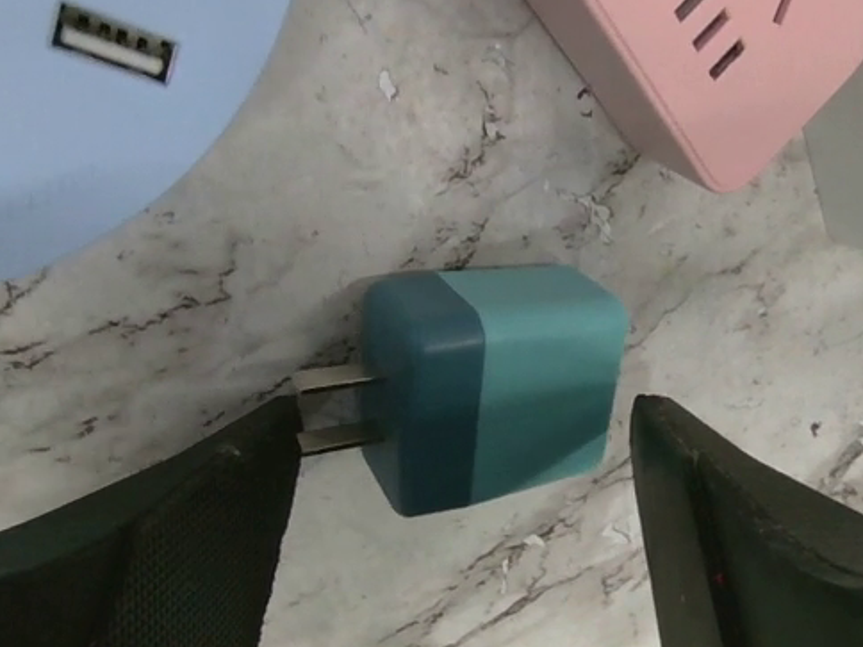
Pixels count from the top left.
Would moving the gripper leftward in the image take it from the teal plug at 493,387 toward the pink power strip at 667,4? no
If the pink power strip at 667,4 were slid straight toward the teal plug at 493,387, would it move left or right across the image? left
After rotating the image 180 degrees, would the pink power strip at 667,4 be shown lower than the teal plug at 493,387? yes
